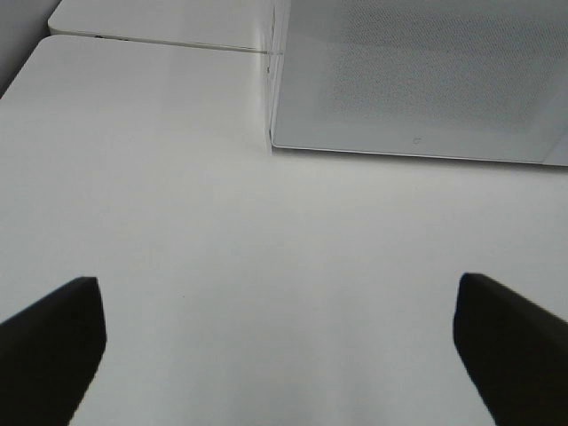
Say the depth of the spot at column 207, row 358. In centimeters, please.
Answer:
28.0 centimeters from the camera.
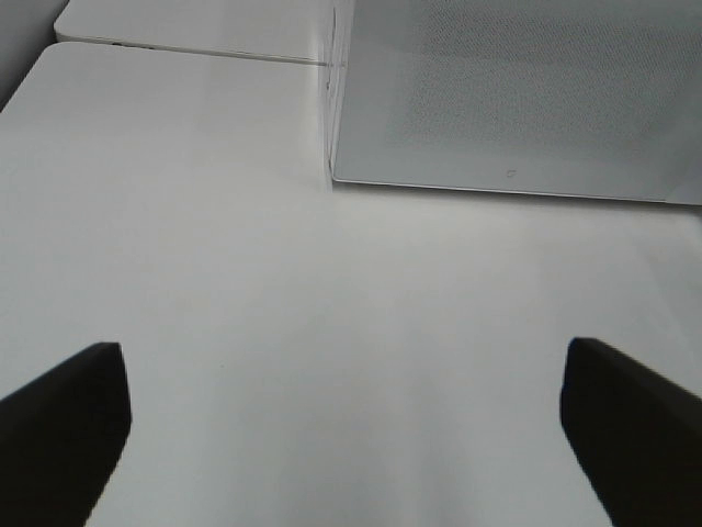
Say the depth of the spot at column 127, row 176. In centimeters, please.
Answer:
51.3 centimeters from the camera.
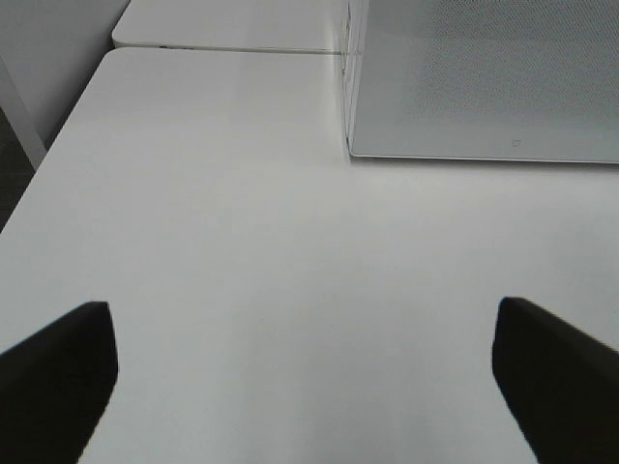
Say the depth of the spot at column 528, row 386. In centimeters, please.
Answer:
10.7 centimeters from the camera.
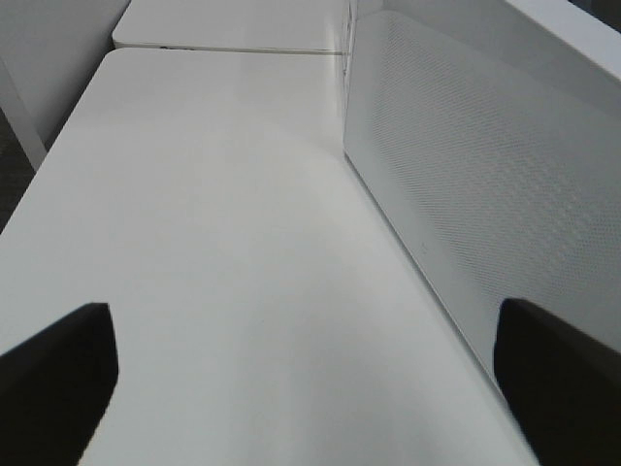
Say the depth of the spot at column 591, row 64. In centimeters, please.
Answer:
19.7 centimeters from the camera.
